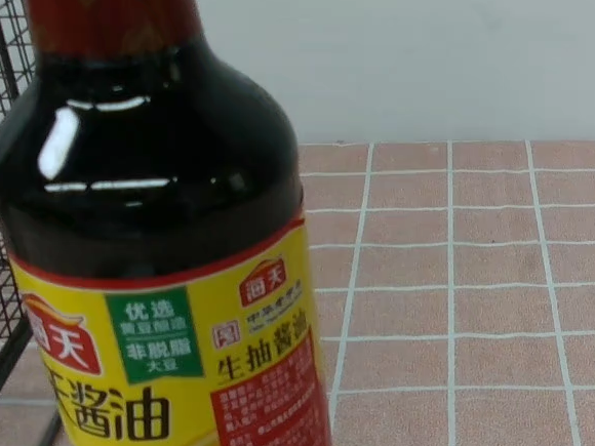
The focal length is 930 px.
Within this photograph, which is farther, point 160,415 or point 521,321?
point 521,321

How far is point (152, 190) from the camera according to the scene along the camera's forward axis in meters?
0.16

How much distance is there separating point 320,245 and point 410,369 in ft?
0.38

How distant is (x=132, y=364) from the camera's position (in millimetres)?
173

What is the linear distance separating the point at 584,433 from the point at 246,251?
0.786 ft

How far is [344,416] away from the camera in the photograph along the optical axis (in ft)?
1.26

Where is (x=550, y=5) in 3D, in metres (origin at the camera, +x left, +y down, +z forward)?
(-0.149, -0.129, 0.546)

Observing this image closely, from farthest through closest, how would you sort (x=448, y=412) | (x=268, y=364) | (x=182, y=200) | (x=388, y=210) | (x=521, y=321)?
(x=388, y=210) > (x=521, y=321) > (x=448, y=412) > (x=268, y=364) > (x=182, y=200)

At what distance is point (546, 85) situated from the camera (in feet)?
1.88

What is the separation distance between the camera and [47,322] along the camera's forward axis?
0.17 metres

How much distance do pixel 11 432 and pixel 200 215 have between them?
27.1 centimetres

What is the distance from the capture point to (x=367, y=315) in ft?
1.46

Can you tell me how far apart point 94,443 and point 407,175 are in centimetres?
39.6

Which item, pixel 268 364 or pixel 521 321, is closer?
pixel 268 364

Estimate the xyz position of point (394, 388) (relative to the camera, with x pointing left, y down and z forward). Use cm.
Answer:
(-4.1, 7.1, 39.6)

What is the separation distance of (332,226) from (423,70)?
130 mm

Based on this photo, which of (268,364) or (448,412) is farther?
(448,412)

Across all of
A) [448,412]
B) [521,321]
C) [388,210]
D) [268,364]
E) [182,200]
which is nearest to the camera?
[182,200]

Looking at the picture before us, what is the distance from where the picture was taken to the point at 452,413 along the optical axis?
37.8 cm

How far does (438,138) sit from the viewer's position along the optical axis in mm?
605

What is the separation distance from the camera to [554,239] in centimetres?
48.6

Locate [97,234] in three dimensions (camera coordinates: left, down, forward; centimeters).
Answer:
(3.2, 0.2, 16.0)

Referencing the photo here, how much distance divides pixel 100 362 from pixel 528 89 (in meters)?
0.46
